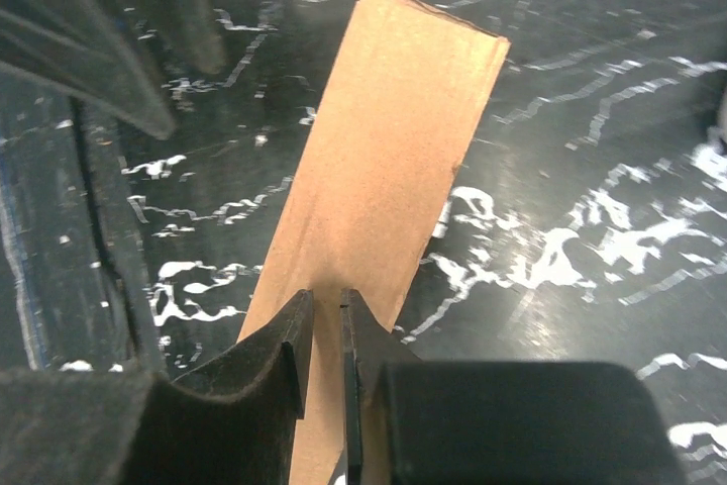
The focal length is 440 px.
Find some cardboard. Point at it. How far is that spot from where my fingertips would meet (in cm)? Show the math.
Where the fingertips would meet: pixel (323, 299), depth: about 14.9 cm
Cardboard: pixel (419, 61), depth: about 13.6 cm
Ahead = object depth - fingertip depth = 13.6 - 14.9 = -1.3 cm
Right of the fingertips: about 3.0 cm
Down from the fingertips: about -7.5 cm
Total distance = sqrt(ahead^2 + right^2 + down^2) = sqrt((-1.3)^2 + 3.0^2 + (-7.5)^2) = 8.2 cm
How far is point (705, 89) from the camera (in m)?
0.199
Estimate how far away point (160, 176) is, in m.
0.272
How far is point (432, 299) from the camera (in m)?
0.237
